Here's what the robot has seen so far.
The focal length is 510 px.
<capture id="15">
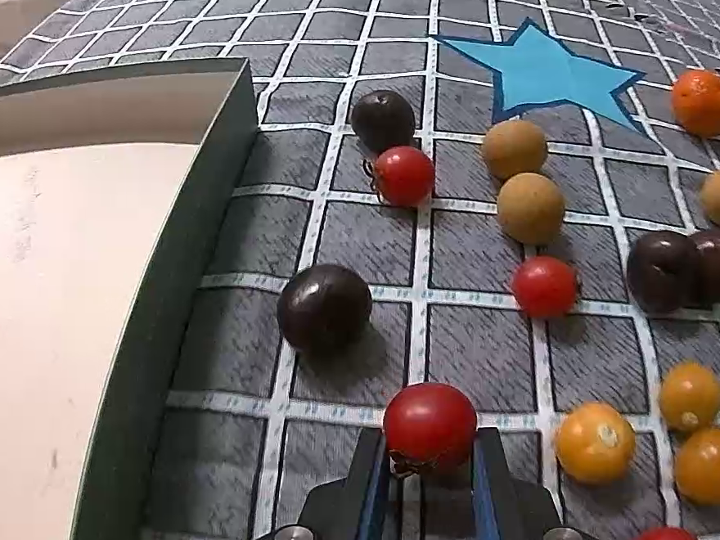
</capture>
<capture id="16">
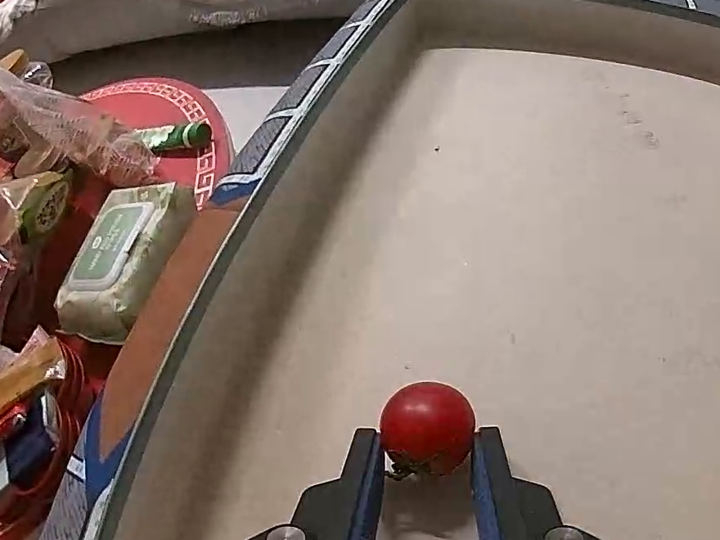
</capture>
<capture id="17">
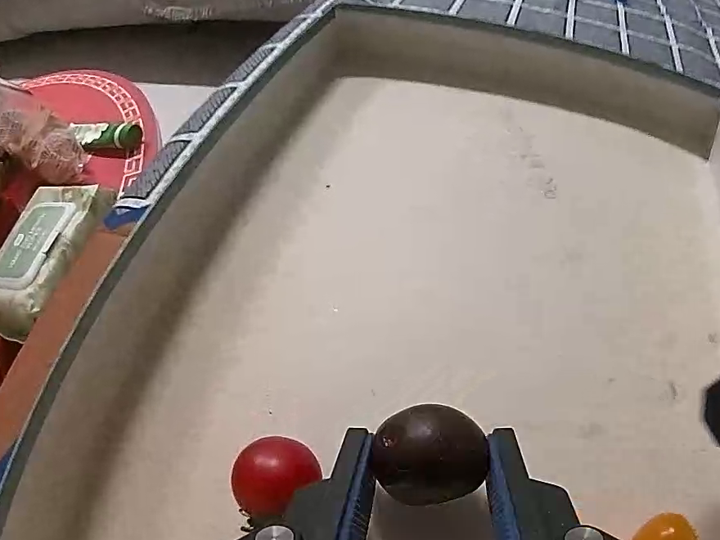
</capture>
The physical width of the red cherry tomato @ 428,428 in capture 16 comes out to one inch.
